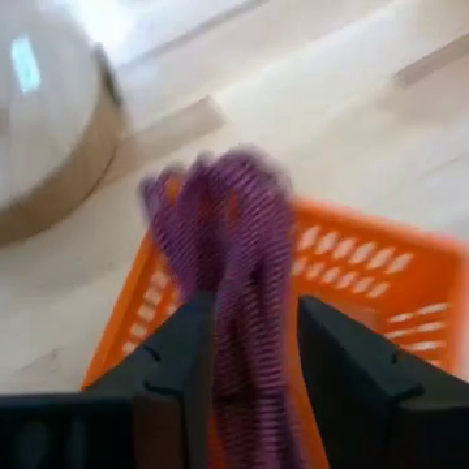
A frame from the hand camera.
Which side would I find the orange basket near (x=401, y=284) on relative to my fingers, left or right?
Right.
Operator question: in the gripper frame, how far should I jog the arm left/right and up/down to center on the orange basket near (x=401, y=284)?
0.069 meters to the right, then 0.027 meters down.
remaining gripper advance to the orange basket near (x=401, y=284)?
0.071 meters.
